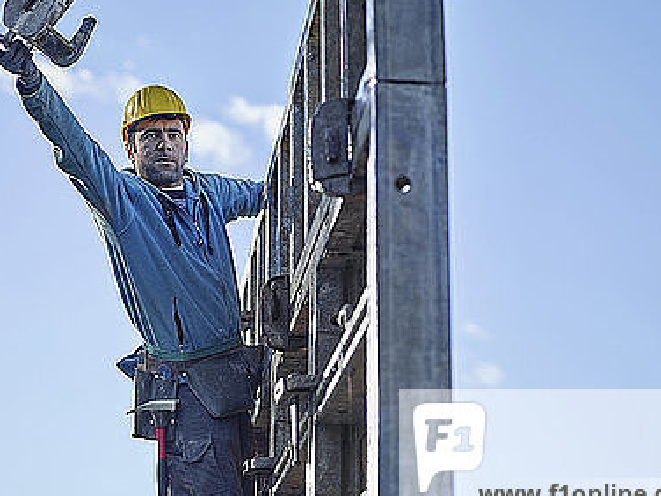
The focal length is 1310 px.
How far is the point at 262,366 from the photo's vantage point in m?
4.46

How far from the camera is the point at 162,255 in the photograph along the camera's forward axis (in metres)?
4.31

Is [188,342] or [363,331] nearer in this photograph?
[363,331]

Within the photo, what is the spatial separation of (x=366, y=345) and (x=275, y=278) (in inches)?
54.7

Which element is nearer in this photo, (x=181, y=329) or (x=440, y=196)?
(x=440, y=196)

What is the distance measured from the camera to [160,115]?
15.2ft

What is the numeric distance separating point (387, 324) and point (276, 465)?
1817 mm

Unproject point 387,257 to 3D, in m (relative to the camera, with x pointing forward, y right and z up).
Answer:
(2.31, 0.10, -0.02)

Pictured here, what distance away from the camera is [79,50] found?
3.78 meters

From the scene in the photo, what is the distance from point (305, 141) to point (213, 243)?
0.87 m

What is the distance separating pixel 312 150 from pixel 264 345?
68.3 inches

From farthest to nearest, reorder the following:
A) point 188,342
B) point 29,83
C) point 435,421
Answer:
point 188,342 > point 29,83 > point 435,421

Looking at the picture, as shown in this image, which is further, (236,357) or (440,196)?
(236,357)

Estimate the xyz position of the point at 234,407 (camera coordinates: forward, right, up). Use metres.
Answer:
(4.29, -0.31, -0.52)

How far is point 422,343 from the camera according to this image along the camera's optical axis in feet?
7.49

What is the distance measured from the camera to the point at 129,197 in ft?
14.0

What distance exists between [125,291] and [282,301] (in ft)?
2.37

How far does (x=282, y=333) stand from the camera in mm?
3850

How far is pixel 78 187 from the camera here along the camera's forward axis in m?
4.08

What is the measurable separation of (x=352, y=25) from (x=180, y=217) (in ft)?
5.05

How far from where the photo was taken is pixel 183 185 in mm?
4658

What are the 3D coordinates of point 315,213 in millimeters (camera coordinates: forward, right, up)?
(3491, -40, 91)

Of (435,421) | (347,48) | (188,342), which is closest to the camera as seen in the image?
(435,421)
